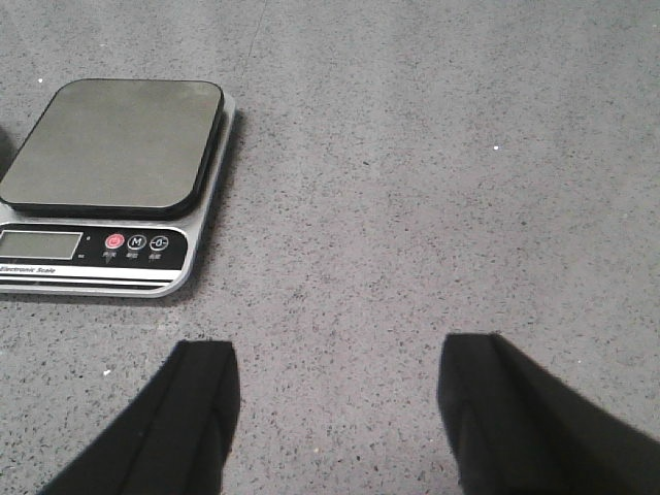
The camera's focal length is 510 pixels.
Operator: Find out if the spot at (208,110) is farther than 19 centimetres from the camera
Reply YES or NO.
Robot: YES
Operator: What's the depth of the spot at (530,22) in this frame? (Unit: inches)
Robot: 21.6 inches
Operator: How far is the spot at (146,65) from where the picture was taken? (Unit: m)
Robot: 0.506 metres
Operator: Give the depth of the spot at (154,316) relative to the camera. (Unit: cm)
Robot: 32.1 centimetres
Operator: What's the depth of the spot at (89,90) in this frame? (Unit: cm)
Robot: 41.5 centimetres
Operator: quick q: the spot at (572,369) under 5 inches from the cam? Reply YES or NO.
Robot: NO
